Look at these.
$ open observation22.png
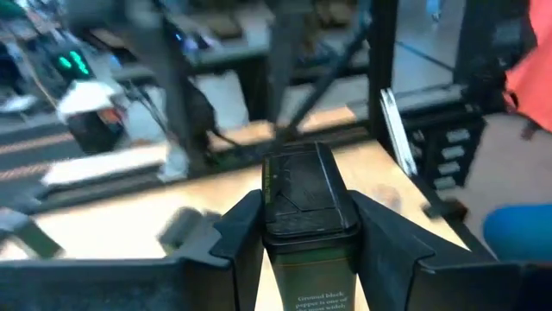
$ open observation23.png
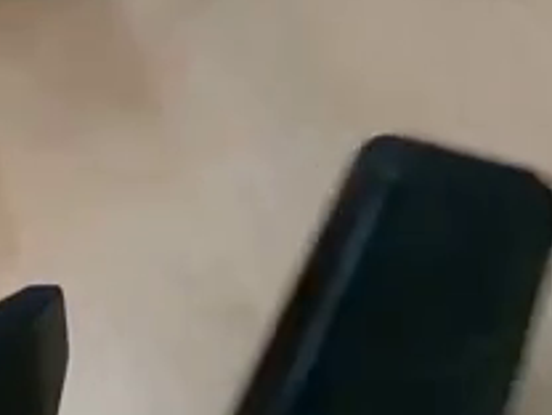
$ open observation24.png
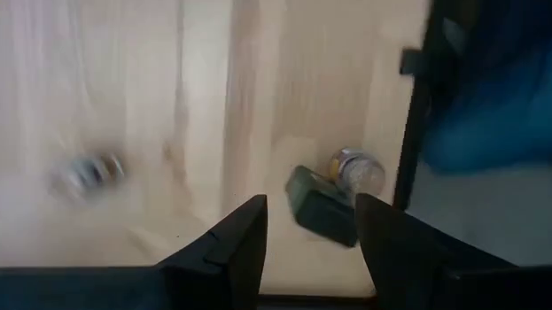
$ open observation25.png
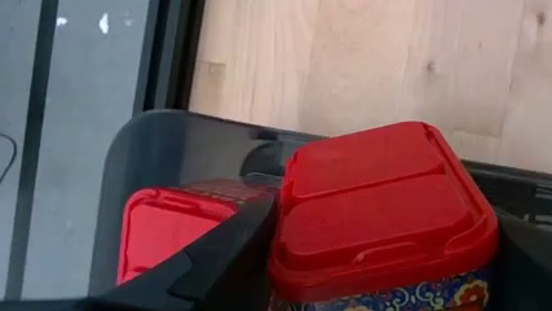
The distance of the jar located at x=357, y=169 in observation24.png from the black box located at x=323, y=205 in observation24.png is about 0.05 m.
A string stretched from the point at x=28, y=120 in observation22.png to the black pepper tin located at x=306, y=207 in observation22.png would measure 4.40 m.
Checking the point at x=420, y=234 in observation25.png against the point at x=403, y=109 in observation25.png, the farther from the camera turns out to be the point at x=403, y=109 in observation25.png.
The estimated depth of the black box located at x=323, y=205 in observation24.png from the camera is 0.22 m.
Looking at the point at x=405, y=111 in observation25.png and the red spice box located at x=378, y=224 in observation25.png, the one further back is the point at x=405, y=111 in observation25.png.
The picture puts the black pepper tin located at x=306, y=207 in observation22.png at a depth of 0.09 m.
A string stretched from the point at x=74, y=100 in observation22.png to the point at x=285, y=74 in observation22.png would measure 2.71 m.
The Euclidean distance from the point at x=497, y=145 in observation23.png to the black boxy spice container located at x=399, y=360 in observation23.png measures 0.13 m.
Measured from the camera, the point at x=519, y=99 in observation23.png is 0.23 m away.
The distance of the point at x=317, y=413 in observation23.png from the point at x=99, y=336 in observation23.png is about 0.11 m.
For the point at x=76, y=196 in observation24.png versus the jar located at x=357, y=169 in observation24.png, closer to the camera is the jar located at x=357, y=169 in observation24.png.
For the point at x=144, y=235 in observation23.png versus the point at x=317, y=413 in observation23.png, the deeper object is the point at x=144, y=235 in observation23.png.
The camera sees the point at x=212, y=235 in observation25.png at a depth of 0.08 m.
